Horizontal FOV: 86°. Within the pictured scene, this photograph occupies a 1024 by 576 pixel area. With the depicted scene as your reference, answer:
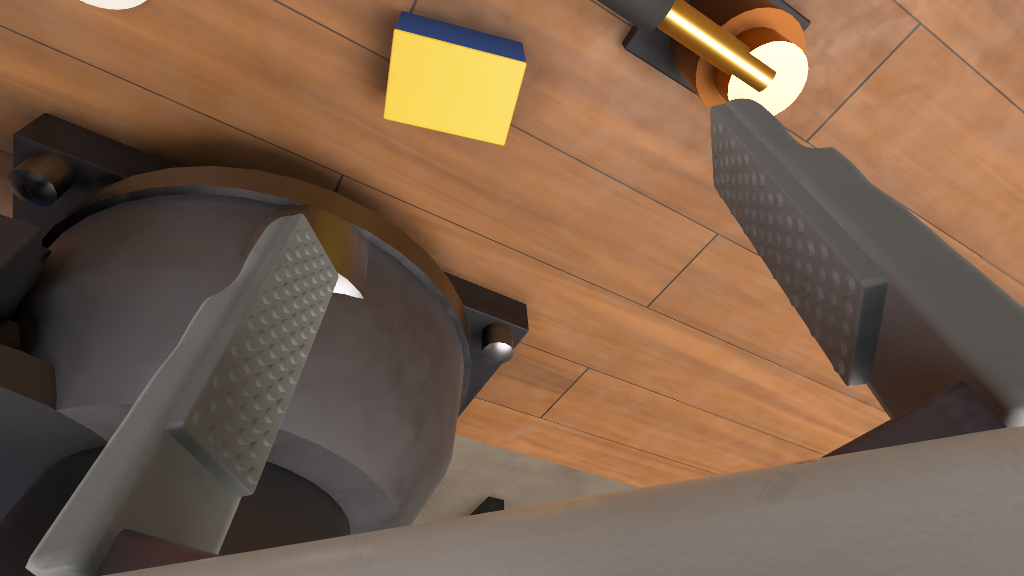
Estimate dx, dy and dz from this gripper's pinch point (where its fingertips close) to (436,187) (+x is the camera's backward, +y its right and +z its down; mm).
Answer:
(-393, -72, -75)

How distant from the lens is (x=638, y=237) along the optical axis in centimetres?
58.8

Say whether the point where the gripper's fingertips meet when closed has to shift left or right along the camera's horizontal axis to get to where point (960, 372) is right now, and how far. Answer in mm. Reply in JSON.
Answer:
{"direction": "right", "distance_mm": 53}

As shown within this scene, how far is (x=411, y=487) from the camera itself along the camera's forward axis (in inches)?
17.29

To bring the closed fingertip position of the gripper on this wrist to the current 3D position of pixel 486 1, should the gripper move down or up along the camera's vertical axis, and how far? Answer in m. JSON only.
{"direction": "up", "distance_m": 0.201}

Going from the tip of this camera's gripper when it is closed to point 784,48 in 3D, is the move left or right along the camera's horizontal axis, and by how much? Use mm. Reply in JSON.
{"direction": "right", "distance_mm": 175}

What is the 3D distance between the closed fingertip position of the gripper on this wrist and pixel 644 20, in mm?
246

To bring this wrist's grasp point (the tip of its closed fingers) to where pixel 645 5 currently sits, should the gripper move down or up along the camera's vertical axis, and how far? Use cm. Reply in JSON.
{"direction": "up", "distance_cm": 14.2}

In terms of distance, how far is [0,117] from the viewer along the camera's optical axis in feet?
1.56

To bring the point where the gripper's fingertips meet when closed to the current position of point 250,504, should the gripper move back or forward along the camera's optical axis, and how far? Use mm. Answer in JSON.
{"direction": "forward", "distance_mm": 200}

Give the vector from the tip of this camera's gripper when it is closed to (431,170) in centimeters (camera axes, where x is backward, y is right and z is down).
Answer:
(-38.1, -7.5, -8.9)

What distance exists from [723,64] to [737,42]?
0.01 metres

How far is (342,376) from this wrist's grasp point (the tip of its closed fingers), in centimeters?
27.8

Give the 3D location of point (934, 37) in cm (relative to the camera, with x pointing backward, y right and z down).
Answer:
(-46.7, 35.7, -21.1)

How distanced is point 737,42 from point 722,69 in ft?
0.06

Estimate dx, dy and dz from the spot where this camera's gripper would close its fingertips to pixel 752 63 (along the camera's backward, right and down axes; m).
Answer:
(-0.211, 0.156, -0.121)

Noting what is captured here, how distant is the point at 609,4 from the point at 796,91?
0.474 feet

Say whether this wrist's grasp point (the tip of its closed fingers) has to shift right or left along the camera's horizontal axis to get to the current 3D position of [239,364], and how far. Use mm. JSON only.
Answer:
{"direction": "left", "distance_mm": 52}

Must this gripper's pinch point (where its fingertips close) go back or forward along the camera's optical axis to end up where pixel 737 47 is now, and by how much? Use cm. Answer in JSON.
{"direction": "forward", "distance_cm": 20.5}

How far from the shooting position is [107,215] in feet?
1.36
